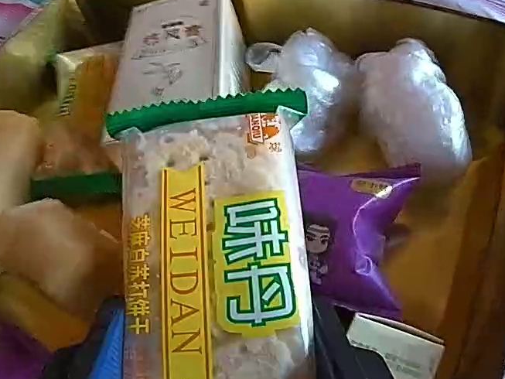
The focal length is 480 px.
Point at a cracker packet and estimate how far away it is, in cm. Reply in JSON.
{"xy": [219, 369], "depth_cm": 9.6}
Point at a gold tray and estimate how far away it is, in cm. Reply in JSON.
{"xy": [455, 274], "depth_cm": 16.9}
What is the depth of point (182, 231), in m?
0.115
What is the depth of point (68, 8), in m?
0.285
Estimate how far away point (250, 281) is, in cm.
10.5
